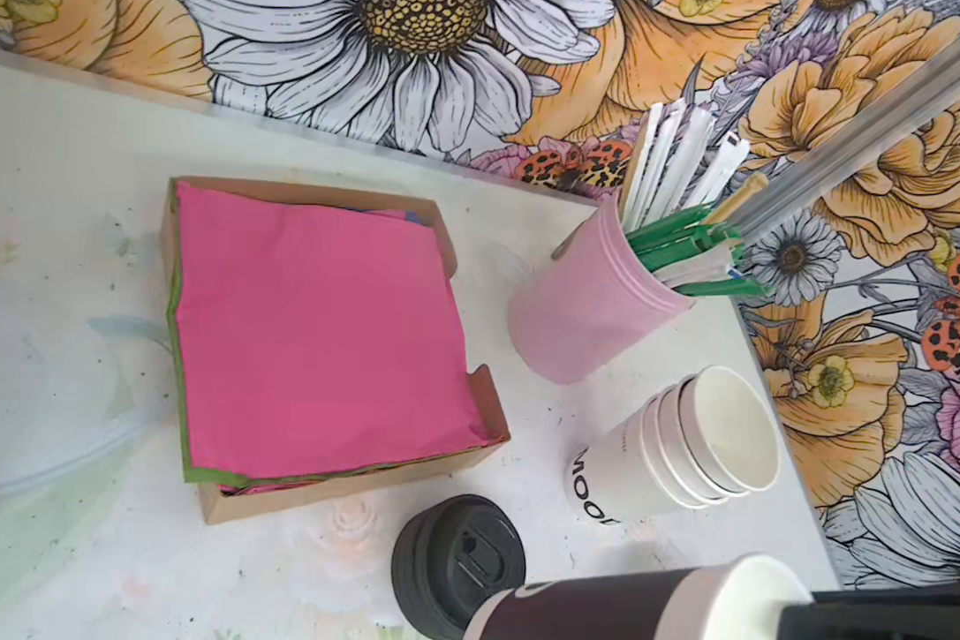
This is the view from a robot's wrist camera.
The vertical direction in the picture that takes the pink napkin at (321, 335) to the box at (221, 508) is down.
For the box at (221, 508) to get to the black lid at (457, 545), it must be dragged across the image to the right.
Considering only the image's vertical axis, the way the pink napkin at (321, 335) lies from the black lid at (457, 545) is up.
